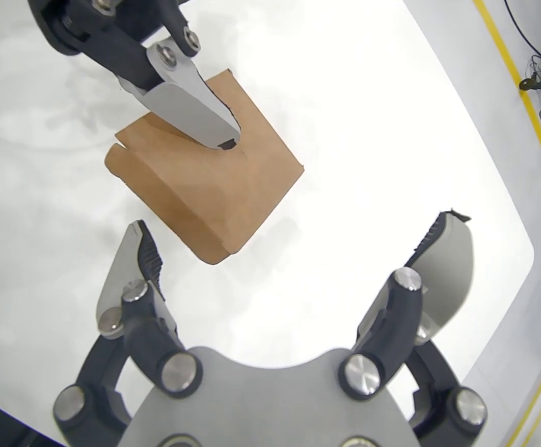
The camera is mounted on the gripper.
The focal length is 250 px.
Depth of the spot at pixel (529, 110) from the viewer? Reply in plain English.
Relative to the camera, the spot at pixel (529, 110) sits at a depth of 1355 mm.
Pick the farther one: the spot at pixel (6, 265) or the white worktop at (371, 125). Reply in plain English.
Of the spot at pixel (6, 265) and the white worktop at (371, 125), the one farther from the camera is the white worktop at (371, 125).
Estimate how far from the lens the spot at pixel (361, 12) is. Reply in plain English.
The spot at pixel (361, 12) has a depth from the camera of 244 mm.
So how far is the spot at pixel (68, 251) from the white worktop at (371, 125)? Reply in plain English.
Measured in 3D, the distance from the spot at pixel (68, 251) to the white worktop at (371, 125) is 316 mm.
camera to the spot at pixel (324, 11) distance pls
Reply in plain English.
The camera sees the spot at pixel (324, 11) at a depth of 232 mm.
